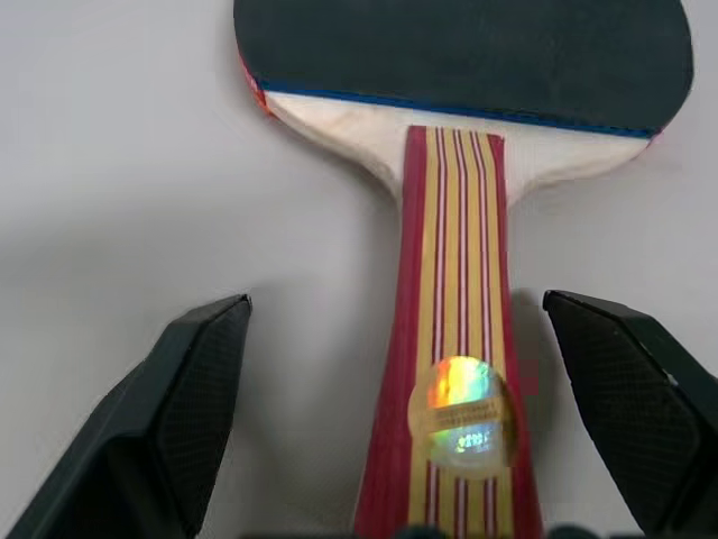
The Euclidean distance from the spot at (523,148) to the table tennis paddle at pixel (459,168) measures 2.4 cm.
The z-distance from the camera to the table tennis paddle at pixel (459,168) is 11.0 cm.
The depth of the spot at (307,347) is 10.5 cm.
